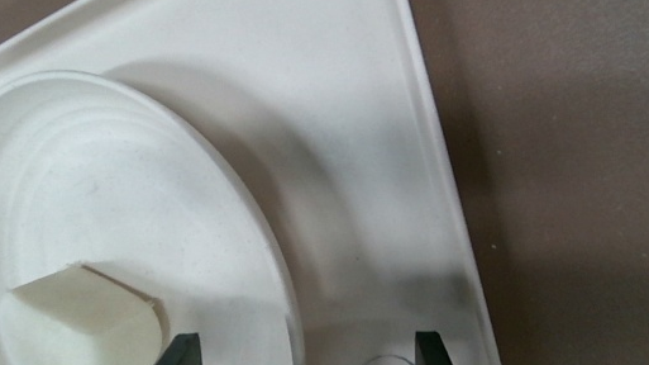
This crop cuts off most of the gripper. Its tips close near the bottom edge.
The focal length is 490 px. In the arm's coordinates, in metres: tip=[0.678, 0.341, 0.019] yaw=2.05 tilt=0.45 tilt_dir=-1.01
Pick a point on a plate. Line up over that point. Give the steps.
Plate: at (74, 170)
Where the gripper would land: (329, 330)
Offset right in the picture: about -0.124 m
Offset up in the picture: about 0.053 m
Picture right, in the arm's axes = (cos(yaw), sin(yaw)) = (cos(2.05), sin(2.05)) = (-0.461, 0.887)
Picture up, in the arm's axes = (-sin(yaw), cos(yaw)) = (-0.887, -0.461)
Move = offset right * picture right + offset up * picture up = -0.124 * (-0.461, 0.887) + 0.053 * (-0.887, -0.461) = (0.010, -0.134) m
Goal = tip + move = (0.678, 0.341) + (0.010, -0.134) = (0.688, 0.207) m
Distance to move = sqrt(0.010^2 + (-0.134)^2) = 0.134 m
Lined up to begin with (within 0.02 m)? 0.134 >= 0.02, so no
